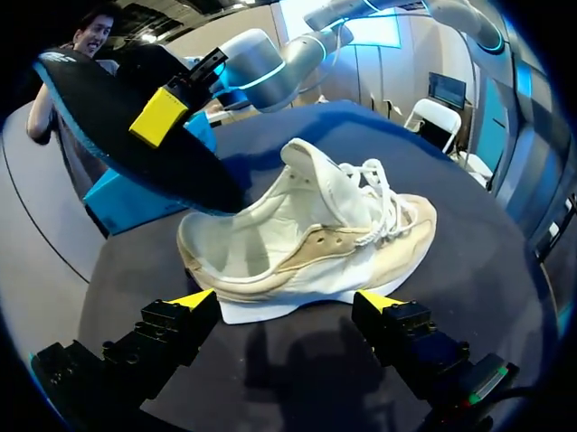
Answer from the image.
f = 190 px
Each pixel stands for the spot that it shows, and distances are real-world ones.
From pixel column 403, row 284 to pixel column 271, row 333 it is 16.0cm.
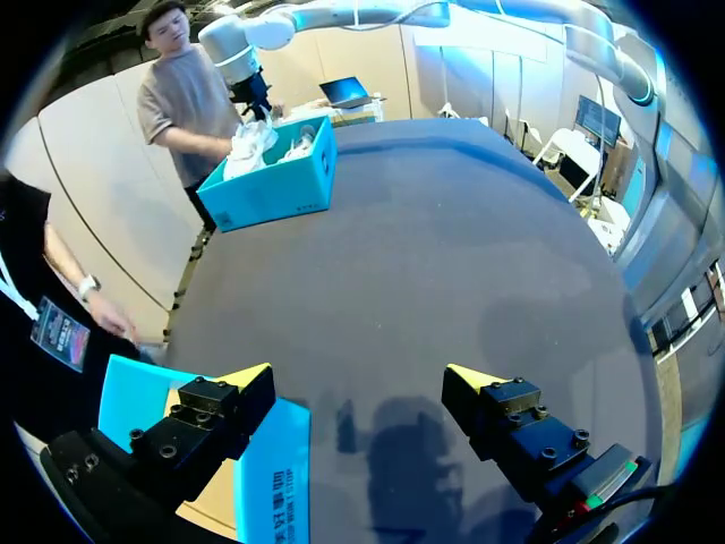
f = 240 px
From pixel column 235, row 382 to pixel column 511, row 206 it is 57.0cm.
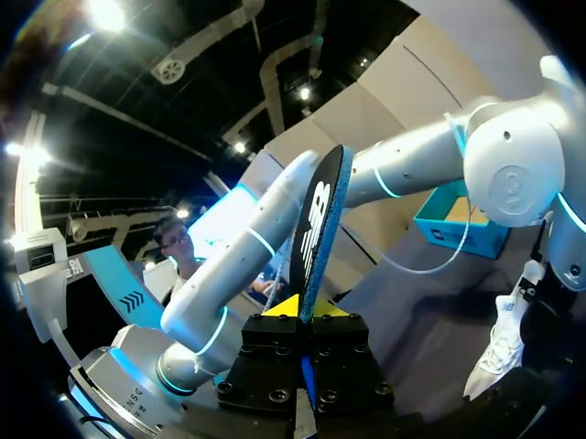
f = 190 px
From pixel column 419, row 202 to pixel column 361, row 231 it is 85.5cm.
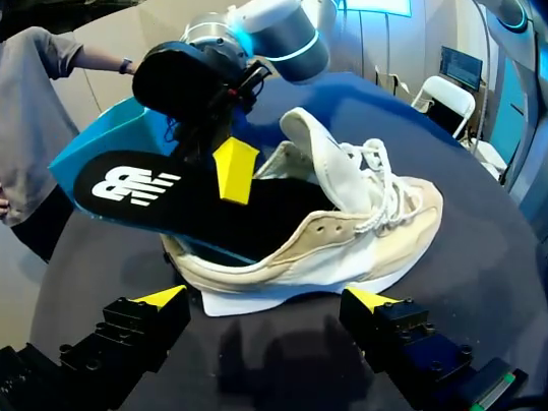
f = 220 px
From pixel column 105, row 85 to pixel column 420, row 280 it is 269.0cm.
